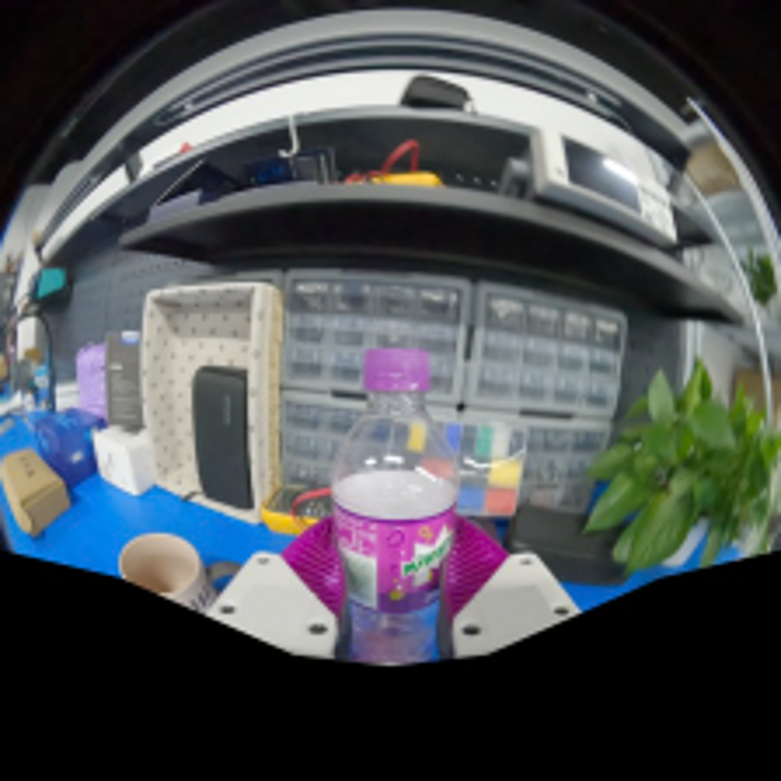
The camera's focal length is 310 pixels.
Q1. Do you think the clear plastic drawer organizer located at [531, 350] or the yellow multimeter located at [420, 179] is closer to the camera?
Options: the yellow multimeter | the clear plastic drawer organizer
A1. the yellow multimeter

